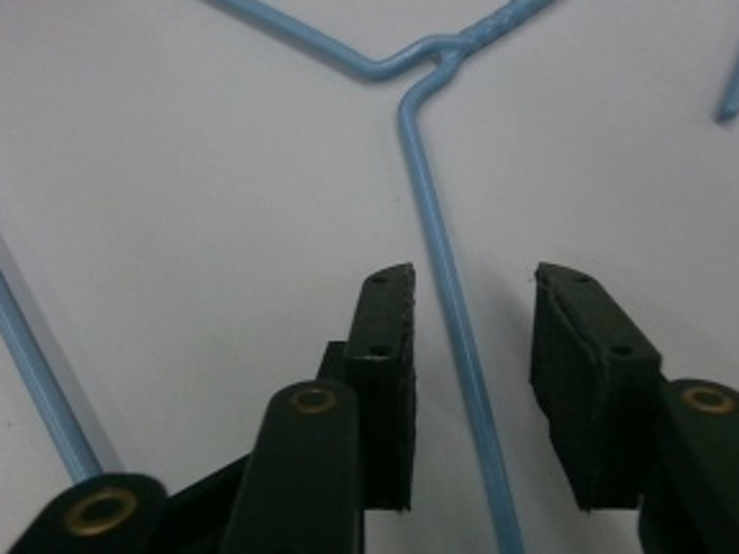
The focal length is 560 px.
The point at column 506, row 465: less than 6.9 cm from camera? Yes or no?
no

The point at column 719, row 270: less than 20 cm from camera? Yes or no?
yes

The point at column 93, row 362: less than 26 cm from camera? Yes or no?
yes

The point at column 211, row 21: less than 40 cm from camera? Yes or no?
yes

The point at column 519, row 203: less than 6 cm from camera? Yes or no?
no

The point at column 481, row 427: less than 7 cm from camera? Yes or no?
no

